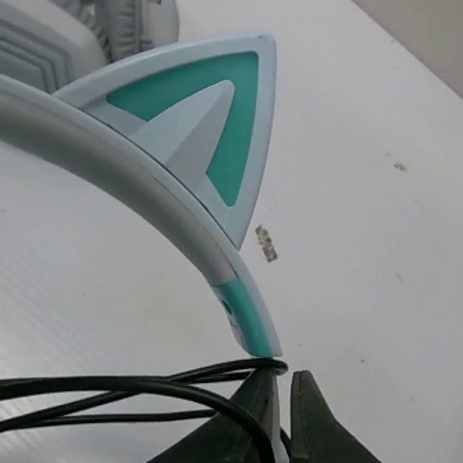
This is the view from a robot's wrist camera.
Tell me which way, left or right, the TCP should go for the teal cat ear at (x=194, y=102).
left
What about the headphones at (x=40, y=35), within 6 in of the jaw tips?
no
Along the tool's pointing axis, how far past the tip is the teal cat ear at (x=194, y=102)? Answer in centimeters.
approximately 3.6 cm
